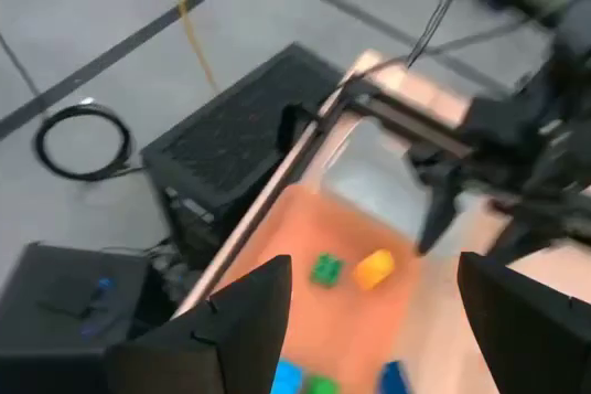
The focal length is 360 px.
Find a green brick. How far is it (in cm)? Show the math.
Pixel: (325, 268)
Endpoints: (320, 284), (333, 255)
Apparent size = sqrt((333 - 320)^2 + (284 - 255)^2) = 32 px
True size ≈ 3.9 cm
Distance = focal length * true size / apparent size = 360 * 3.9 / 32 = 43.9 cm
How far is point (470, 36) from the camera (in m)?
2.443
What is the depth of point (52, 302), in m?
0.667
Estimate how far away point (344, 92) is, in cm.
61.1
